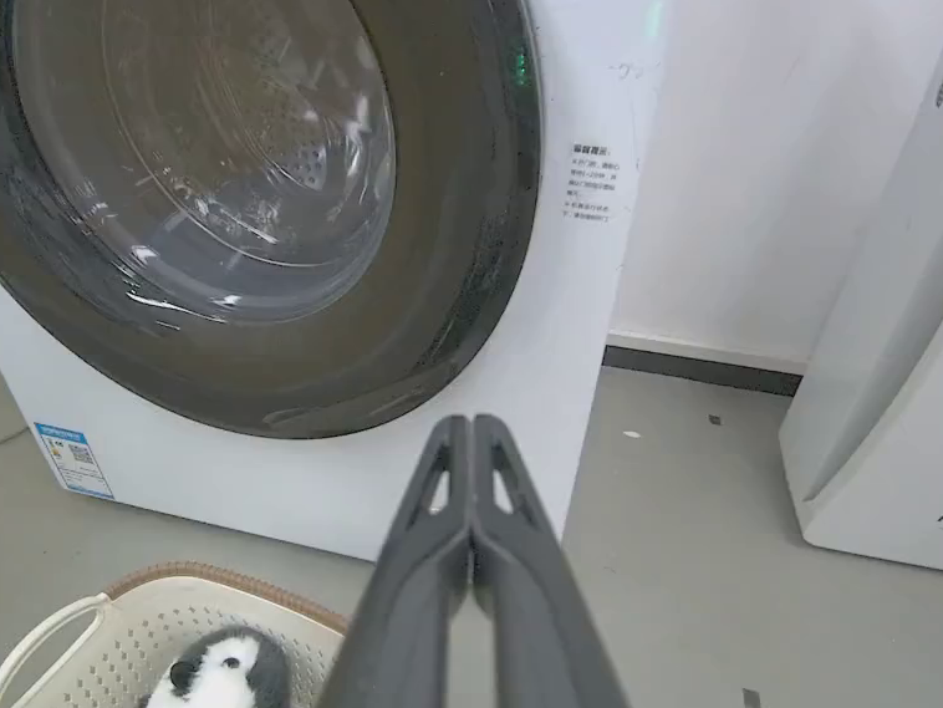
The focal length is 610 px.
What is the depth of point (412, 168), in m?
0.380
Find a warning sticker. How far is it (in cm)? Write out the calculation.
Position in the image: (596, 169)
Endpoints: (586, 222), (598, 145)
Apparent size = √((598 - 586)² + (222 - 145)²) = 78 px
True size ≈ 4.5 cm
Depth = focal length × true size / apparent size = 610 × 4.5 / 78 = 35.2 cm
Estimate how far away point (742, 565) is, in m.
0.738
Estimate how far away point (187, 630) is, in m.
0.553
